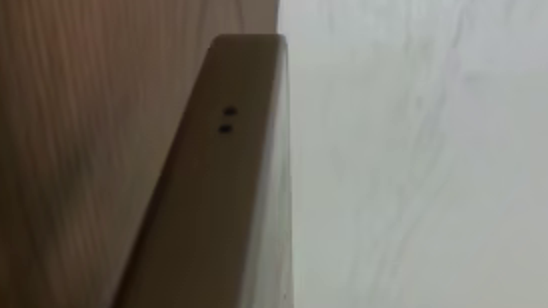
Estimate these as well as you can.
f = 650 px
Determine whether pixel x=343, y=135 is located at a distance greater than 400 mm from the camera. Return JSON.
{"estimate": true}
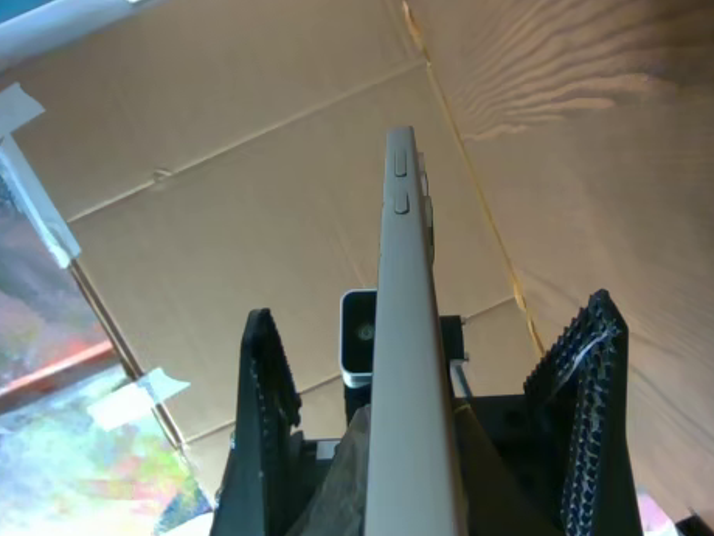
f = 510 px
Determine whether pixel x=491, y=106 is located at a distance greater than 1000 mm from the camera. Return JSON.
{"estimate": false}
